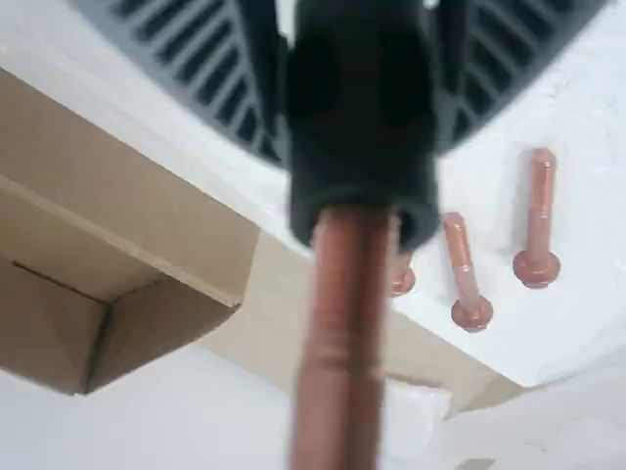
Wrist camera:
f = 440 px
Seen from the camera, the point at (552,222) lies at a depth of 7.8in.
